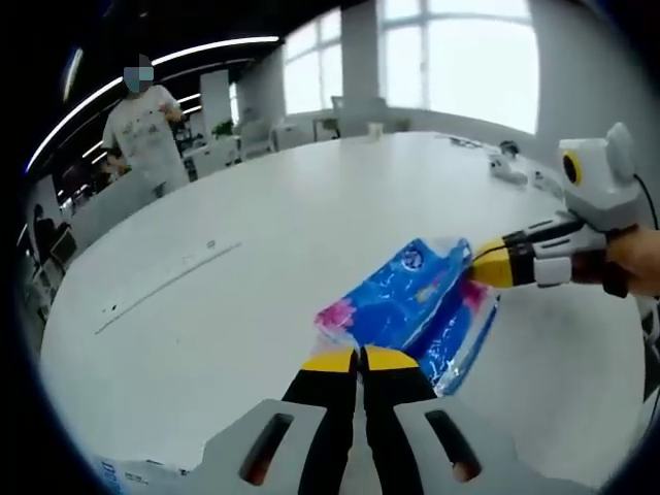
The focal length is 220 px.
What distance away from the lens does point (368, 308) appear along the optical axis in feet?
0.50

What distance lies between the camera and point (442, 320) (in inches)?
5.54

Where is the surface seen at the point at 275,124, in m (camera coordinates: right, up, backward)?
(-1.097, 1.851, -2.578)

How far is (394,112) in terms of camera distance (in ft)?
6.70

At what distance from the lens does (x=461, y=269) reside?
0.512 ft

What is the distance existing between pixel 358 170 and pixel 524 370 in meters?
0.49

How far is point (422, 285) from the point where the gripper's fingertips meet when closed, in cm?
7.0

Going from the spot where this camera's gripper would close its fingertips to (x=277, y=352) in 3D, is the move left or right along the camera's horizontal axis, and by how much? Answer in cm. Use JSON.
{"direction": "left", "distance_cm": 5.5}

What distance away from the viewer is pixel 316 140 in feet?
8.68

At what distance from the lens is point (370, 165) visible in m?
0.53

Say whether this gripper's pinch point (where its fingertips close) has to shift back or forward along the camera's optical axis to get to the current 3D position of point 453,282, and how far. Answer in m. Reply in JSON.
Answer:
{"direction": "forward", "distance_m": 0.023}

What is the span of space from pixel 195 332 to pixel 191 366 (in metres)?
0.04

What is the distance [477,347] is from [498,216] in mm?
267

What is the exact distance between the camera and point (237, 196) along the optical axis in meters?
0.42

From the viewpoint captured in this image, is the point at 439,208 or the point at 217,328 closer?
the point at 217,328

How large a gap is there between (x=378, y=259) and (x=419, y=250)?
5.5cm

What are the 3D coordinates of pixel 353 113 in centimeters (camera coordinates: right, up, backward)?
(0.1, 77.3, -102.9)

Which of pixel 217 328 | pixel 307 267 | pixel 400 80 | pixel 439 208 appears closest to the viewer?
pixel 217 328

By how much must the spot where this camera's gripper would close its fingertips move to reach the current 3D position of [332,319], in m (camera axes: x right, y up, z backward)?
(-0.011, 0.006, -0.021)

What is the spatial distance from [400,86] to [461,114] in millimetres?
759

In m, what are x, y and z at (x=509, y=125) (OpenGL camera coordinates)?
(1.316, 1.084, -1.241)

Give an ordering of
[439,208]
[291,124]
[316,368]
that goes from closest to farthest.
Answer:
[316,368] < [439,208] < [291,124]

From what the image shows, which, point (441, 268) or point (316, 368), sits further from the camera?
point (441, 268)

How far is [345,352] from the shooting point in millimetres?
104

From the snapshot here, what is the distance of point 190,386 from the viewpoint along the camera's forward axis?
0.11 meters

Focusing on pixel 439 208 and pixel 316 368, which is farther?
pixel 439 208
